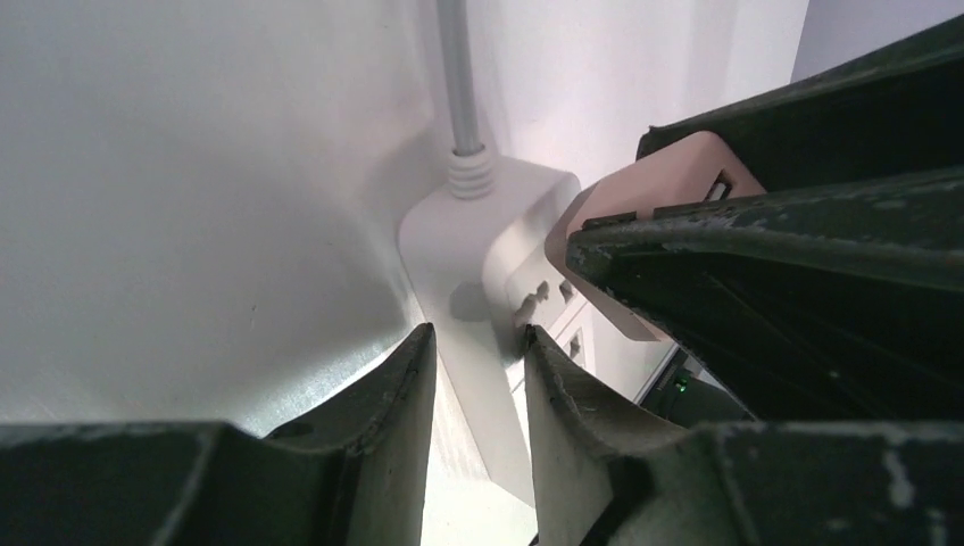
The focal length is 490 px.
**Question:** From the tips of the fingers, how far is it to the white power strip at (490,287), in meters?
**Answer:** It's 0.033 m.

